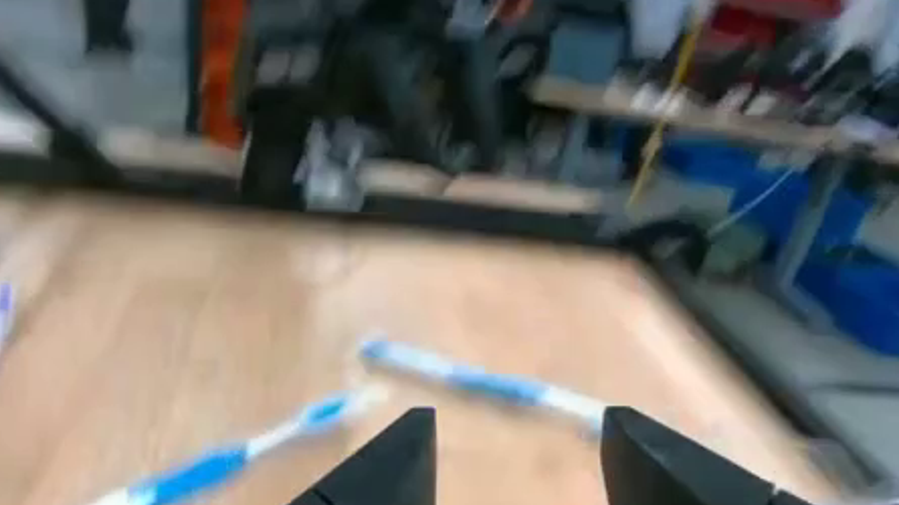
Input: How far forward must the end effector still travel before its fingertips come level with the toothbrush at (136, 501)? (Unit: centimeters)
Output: 14.2
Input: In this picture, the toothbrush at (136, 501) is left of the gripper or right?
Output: left
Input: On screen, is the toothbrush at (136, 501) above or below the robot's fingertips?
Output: below
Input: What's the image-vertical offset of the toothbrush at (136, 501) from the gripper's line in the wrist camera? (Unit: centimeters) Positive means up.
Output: -11.9
